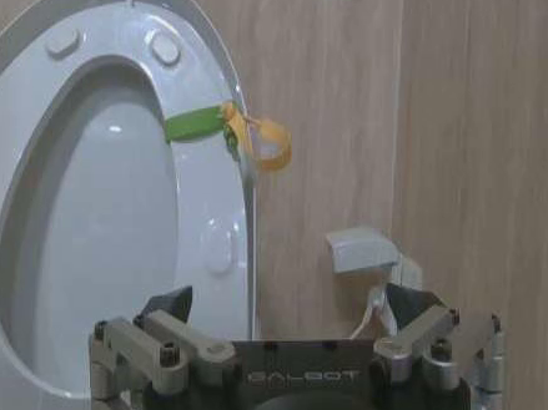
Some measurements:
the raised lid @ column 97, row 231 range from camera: 52 cm.
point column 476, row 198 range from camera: 55 cm.
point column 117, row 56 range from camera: 52 cm.
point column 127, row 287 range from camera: 52 cm.
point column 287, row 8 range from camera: 81 cm.
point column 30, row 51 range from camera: 51 cm.
